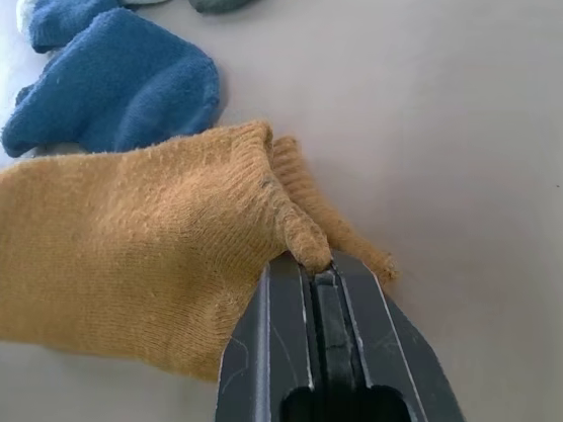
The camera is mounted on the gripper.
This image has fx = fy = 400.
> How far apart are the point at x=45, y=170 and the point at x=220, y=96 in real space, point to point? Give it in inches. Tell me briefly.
3.6 inches
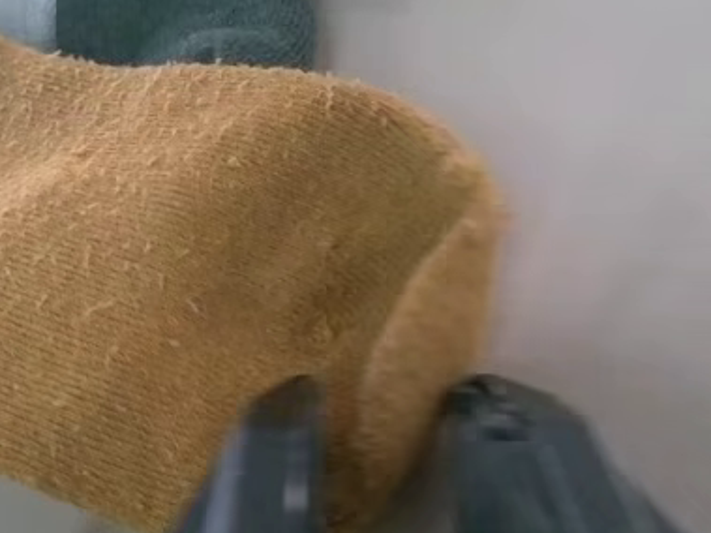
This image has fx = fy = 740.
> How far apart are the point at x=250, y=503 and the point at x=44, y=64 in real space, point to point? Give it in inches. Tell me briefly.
4.1 inches
